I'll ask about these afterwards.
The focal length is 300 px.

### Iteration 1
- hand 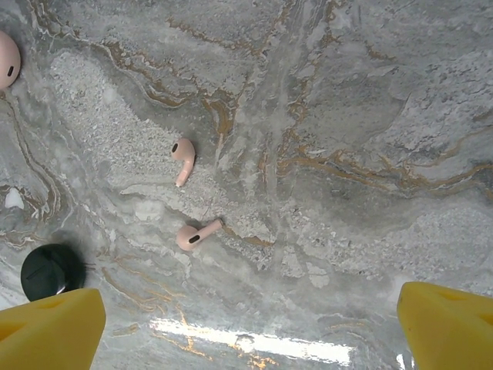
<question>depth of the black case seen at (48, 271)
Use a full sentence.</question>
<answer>The camera sees the black case seen at (48, 271) at a depth of 21.8 centimeters.</answer>

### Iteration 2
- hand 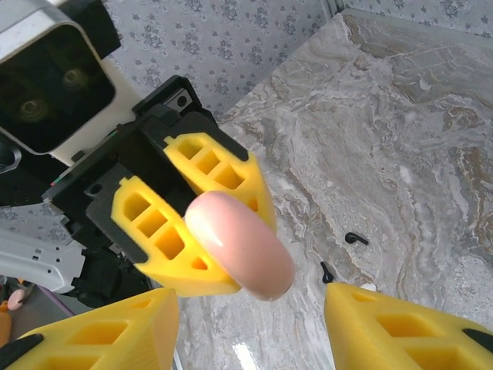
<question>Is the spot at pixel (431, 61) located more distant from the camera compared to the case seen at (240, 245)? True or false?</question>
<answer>true</answer>
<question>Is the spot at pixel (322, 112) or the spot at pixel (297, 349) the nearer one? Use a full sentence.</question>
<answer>Out of the spot at pixel (322, 112) and the spot at pixel (297, 349), closest to the camera is the spot at pixel (297, 349).</answer>
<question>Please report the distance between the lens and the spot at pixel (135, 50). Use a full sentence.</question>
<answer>From where the picture was taken, the spot at pixel (135, 50) is about 62.0 centimeters away.</answer>

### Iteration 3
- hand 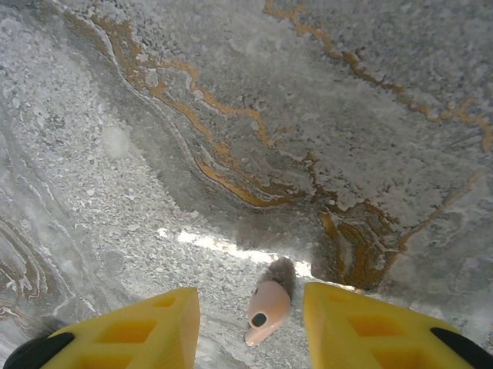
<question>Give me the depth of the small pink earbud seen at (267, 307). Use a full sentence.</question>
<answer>The depth at the small pink earbud seen at (267, 307) is 9.6 centimeters.</answer>

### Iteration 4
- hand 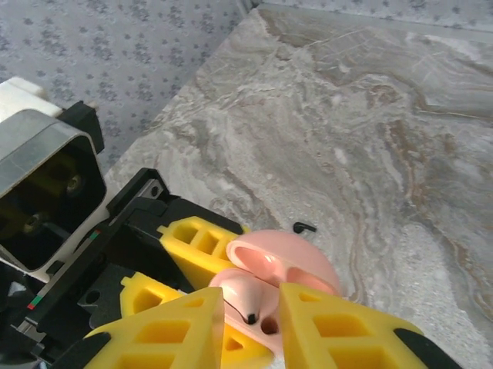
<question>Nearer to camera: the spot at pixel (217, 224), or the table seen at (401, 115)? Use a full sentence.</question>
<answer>Of the spot at pixel (217, 224) and the table seen at (401, 115), the one in front from the camera's view is the spot at pixel (217, 224).</answer>
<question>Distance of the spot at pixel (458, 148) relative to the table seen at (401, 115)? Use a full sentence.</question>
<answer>Taking depth into account, the table seen at (401, 115) and the spot at pixel (458, 148) are 8.8 centimeters apart.</answer>
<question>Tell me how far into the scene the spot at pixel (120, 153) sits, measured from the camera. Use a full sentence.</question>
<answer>The spot at pixel (120, 153) is at a depth of 73.3 centimeters.</answer>

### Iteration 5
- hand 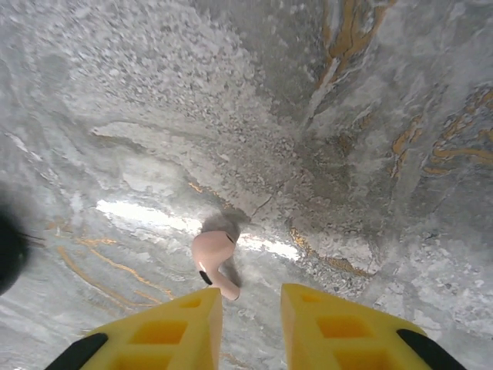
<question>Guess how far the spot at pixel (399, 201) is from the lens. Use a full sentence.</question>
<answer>The distance from the camera to the spot at pixel (399, 201) is 10.3 centimeters.</answer>
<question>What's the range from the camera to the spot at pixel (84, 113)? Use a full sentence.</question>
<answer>The distance from the camera to the spot at pixel (84, 113) is 11.1 centimeters.</answer>
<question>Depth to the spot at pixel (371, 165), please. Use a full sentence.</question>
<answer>The spot at pixel (371, 165) has a depth from the camera of 10.1 centimeters.</answer>
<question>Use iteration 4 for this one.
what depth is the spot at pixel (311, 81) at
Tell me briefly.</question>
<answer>The spot at pixel (311, 81) sits 53.8 centimeters from the camera.</answer>
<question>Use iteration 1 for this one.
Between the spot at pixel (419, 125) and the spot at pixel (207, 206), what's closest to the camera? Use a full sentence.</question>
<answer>Comparing how far the spot at pixel (419, 125) and the spot at pixel (207, 206) are from the camera, the nearer is the spot at pixel (419, 125).</answer>

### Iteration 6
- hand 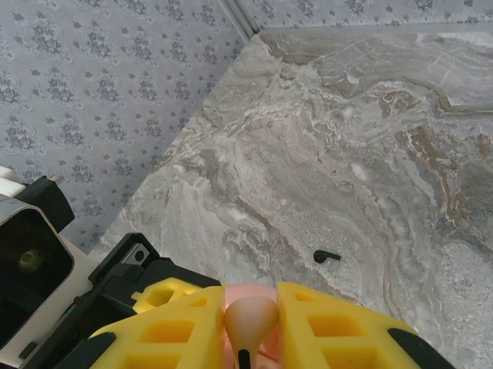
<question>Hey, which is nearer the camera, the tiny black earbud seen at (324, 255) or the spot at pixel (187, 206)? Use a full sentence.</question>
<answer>Measured from the camera, the closer of the tiny black earbud seen at (324, 255) and the spot at pixel (187, 206) is the tiny black earbud seen at (324, 255).</answer>
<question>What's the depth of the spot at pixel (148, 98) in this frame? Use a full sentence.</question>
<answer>In camera coordinates, the spot at pixel (148, 98) has a depth of 67.3 centimeters.</answer>
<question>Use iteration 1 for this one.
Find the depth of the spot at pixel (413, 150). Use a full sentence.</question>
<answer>The spot at pixel (413, 150) appears at a camera distance of 16.8 centimeters.</answer>
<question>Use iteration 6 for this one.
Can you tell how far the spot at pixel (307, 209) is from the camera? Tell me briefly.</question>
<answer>The spot at pixel (307, 209) sits 41.8 centimeters from the camera.</answer>
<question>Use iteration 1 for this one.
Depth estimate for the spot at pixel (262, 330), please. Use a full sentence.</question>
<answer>The spot at pixel (262, 330) is at a depth of 19.3 centimeters.</answer>
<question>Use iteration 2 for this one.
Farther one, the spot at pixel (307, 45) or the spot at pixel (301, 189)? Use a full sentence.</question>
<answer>Between the spot at pixel (307, 45) and the spot at pixel (301, 189), the object deeper in the scene is the spot at pixel (307, 45).</answer>
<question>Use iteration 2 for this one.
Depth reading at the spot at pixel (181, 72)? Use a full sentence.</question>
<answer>From the lens, the spot at pixel (181, 72) is about 68.9 centimeters away.</answer>
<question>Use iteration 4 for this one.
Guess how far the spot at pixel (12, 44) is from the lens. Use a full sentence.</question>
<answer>The distance between the lens and the spot at pixel (12, 44) is 51.2 centimeters.</answer>
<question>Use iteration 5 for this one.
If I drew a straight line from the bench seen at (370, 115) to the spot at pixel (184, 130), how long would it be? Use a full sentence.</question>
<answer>A string stretched from the bench seen at (370, 115) to the spot at pixel (184, 130) would measure 6.2 centimeters.</answer>
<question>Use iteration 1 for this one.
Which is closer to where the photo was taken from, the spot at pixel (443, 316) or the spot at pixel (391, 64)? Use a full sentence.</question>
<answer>Between the spot at pixel (443, 316) and the spot at pixel (391, 64), the one closer to the camera is the spot at pixel (443, 316).</answer>
